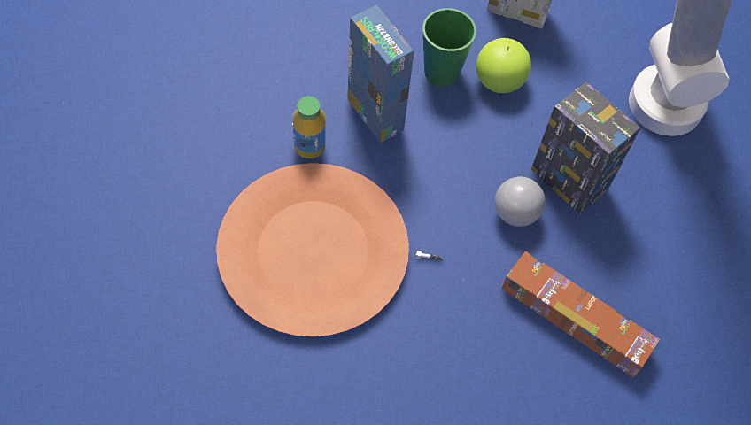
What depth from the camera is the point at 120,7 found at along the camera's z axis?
145.2 cm

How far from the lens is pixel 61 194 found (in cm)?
130.0

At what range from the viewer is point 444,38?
1.396 m

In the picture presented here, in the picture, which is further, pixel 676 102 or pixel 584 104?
pixel 676 102

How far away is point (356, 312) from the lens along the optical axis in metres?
1.225

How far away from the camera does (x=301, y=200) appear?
1306 mm

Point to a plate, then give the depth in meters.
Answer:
(313,250), 1.273 meters

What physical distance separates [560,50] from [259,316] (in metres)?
0.612

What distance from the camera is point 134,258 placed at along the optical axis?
1.260 metres

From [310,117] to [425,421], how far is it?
416mm

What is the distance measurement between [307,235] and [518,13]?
1.589 feet

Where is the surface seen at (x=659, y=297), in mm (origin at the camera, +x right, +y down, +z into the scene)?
(373, 111, 1268)

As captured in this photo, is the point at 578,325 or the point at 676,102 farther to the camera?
the point at 676,102

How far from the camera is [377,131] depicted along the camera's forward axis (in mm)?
1345

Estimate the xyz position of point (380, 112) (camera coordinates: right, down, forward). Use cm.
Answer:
(0.7, -13.4, 130.1)

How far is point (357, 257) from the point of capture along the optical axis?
1.271 meters

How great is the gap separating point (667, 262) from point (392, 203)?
0.376m
